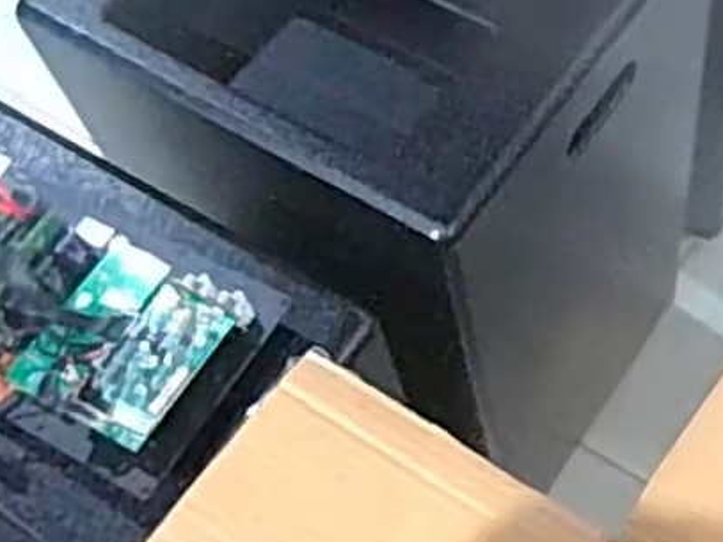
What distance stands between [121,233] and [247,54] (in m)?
0.260

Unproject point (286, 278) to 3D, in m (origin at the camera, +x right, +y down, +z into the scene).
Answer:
(-0.047, 0.004, 0.729)

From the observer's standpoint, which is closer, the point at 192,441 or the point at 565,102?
the point at 192,441

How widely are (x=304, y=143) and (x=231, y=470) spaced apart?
280 mm

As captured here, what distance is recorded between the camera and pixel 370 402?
60.3 centimetres

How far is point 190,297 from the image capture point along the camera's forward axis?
686mm

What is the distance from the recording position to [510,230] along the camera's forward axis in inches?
31.87

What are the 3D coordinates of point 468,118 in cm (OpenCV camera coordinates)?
(7.6, -10.8, 76.6)

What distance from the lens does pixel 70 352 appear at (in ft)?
2.226

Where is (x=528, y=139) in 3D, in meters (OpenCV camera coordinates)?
(0.119, -0.094, 0.767)

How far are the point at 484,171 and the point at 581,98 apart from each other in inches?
4.66

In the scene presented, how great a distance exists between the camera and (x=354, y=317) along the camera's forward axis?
2.366ft

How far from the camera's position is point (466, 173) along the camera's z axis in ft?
2.420

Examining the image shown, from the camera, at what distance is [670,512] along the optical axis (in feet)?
1.774

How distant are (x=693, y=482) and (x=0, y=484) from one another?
1.335ft

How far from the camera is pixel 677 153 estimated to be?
3.542ft

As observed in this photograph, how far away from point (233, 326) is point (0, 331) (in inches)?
5.71

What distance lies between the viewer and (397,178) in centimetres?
75.0

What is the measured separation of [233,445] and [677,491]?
23.2 centimetres
